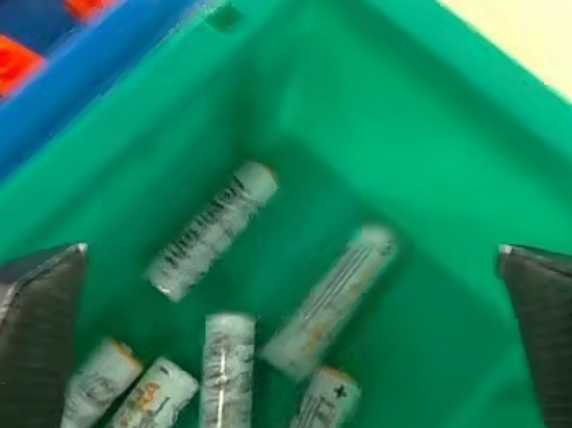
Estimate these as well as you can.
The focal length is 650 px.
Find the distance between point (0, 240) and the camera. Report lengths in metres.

0.121

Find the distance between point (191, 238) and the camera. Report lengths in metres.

0.197

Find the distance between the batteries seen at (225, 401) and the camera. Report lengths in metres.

0.181

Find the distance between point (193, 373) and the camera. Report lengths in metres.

0.191

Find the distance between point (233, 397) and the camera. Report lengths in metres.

0.181

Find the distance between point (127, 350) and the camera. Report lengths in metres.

0.187

